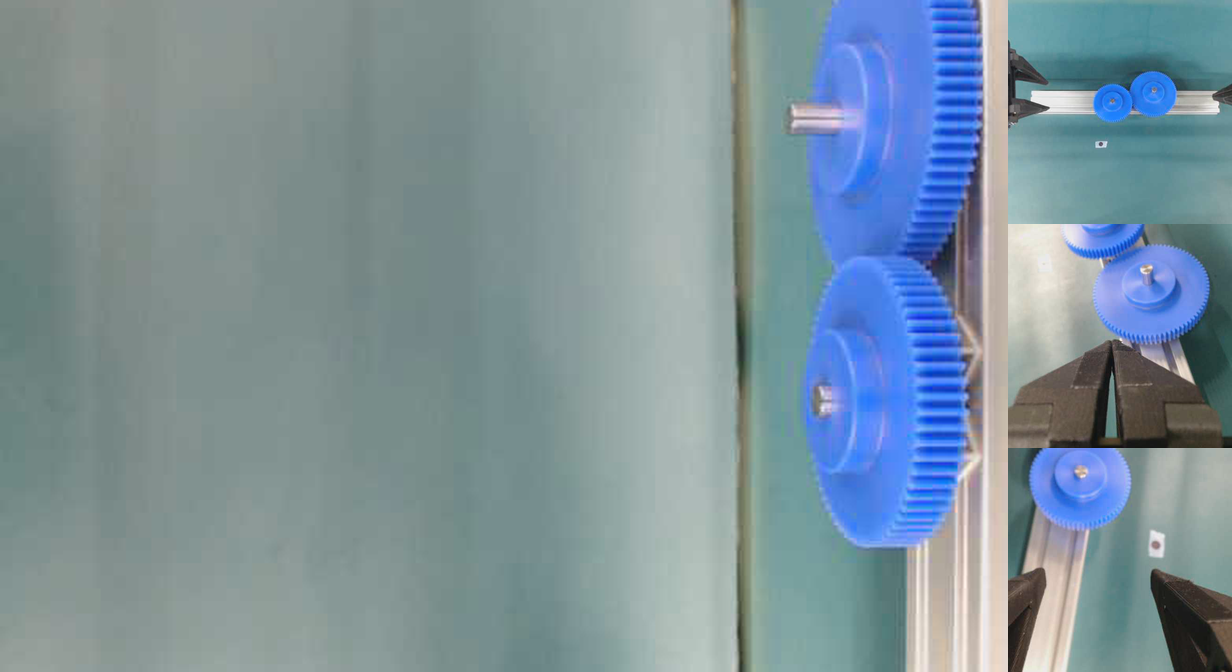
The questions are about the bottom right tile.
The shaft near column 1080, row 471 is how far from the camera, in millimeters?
Approximately 306 millimeters.
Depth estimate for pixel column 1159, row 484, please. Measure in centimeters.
Approximately 42.2 centimeters.
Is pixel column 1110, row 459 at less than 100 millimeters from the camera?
No.
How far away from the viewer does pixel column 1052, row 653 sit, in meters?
Approximately 0.321 meters.
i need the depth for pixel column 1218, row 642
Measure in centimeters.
Approximately 8.2 centimeters.
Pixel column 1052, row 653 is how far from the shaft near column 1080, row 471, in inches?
Approximately 6.9 inches.
